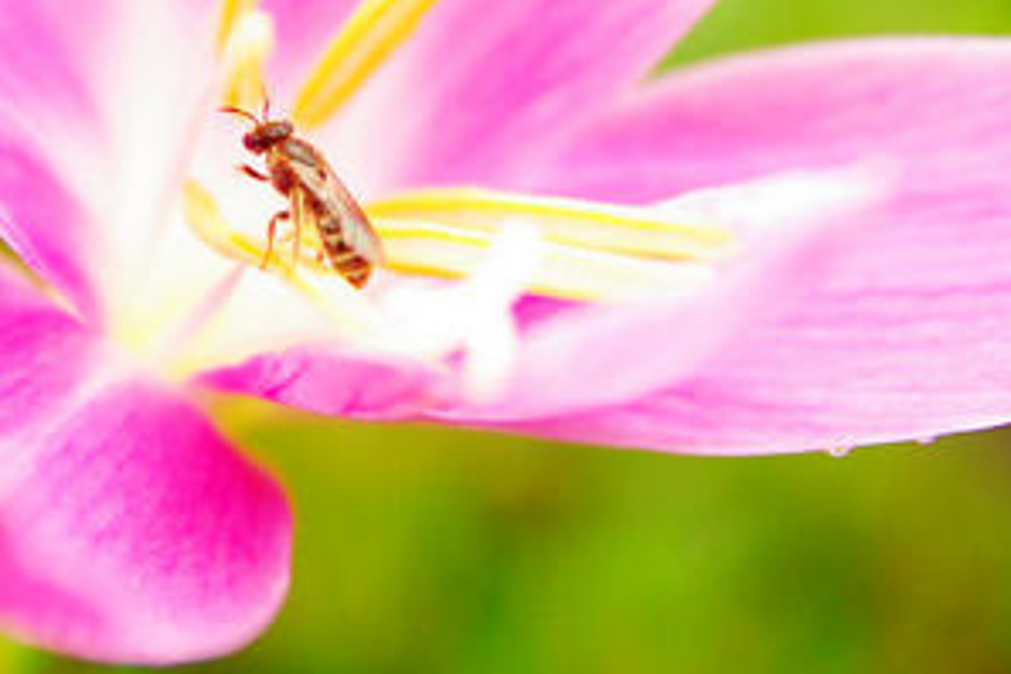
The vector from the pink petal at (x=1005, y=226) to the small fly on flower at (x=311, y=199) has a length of 24 mm.
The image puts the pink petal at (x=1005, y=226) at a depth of 135 mm.
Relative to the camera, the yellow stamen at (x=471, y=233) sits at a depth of 144 mm.
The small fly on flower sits 141 mm from the camera.
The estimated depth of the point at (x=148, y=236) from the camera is 146 mm.
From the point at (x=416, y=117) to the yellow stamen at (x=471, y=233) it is 8 mm.
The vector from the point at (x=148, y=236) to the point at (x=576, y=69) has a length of 17 mm.
